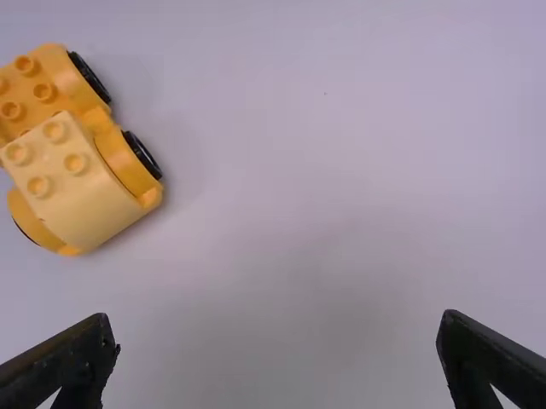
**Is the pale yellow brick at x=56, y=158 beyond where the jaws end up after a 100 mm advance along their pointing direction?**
no

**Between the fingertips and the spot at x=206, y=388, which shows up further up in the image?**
the fingertips

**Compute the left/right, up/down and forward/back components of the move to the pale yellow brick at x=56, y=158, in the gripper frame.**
left by 8.7 cm; up by 3.3 cm; forward by 5.7 cm

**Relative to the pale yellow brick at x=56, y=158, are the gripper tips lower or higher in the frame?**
lower

